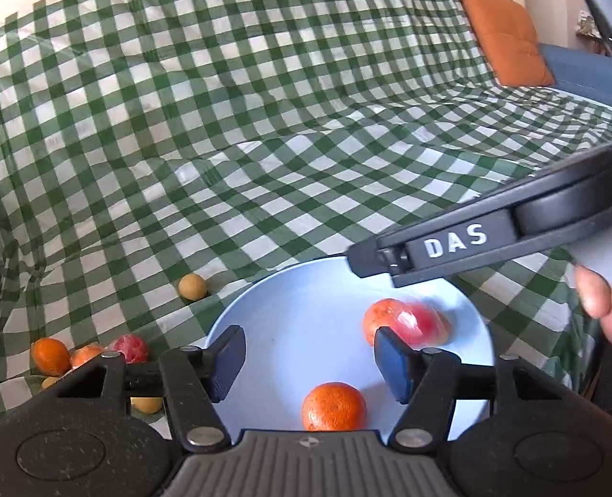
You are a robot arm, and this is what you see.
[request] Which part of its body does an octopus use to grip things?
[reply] An octopus grips things with the suckers on its arms.
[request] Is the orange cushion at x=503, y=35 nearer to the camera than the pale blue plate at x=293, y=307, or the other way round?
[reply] pale blue plate
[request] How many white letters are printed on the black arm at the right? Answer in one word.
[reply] Three
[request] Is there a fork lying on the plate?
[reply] No, there isn't.
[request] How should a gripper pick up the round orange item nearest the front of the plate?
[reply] Gently, from both sides, without squeezing hard.
